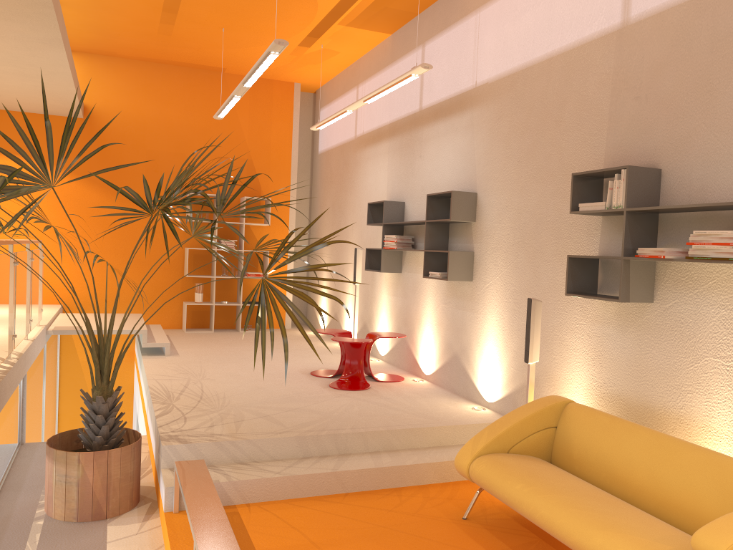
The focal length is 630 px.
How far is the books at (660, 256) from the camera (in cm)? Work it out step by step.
Edges: (635, 255), (686, 257)
Real size ≈ 28.0 cm
Size in pixels = √((686 - 635)² + (257 - 255)²) = 51 px
Distance from the camera = focal length × real size / size in pixels = 630 × 28.0 / 51 = 345.9 cm
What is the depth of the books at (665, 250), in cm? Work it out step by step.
Edges: (636, 250), (688, 250)
Real size ≈ 28.3 cm
Size in pixels = 688 - 636 = 52 px
Distance from the camera = focal length × real size / size in pixels = 630 × 28.3 / 52 = 342.9 cm
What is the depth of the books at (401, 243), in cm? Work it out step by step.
Edges: (384, 242), (414, 243)
Real size ≈ 32.0 cm
Size in pixels = √((414 - 384)² + (243 - 242)²) = 30 px
Distance from the camera = focal length × real size / size in pixels = 630 × 32.0 / 30 = 672.0 cm
